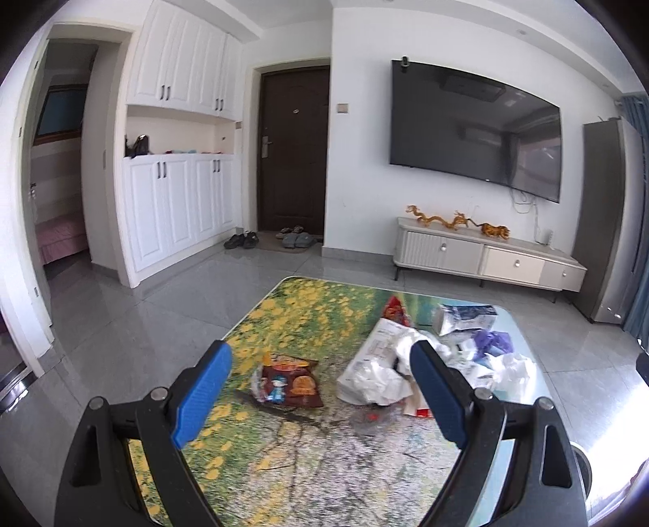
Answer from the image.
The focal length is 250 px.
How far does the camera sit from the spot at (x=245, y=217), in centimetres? 268.9
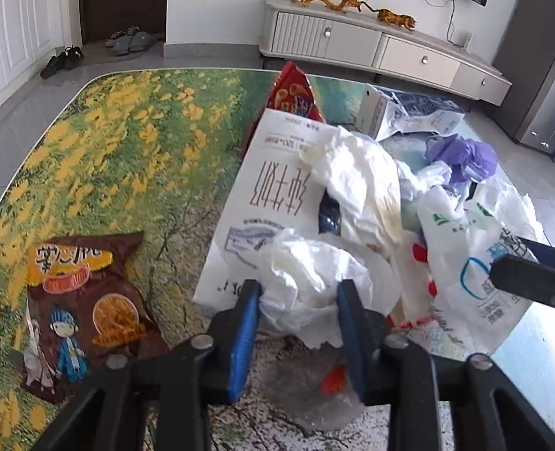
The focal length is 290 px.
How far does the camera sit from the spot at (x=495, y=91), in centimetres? 147.9
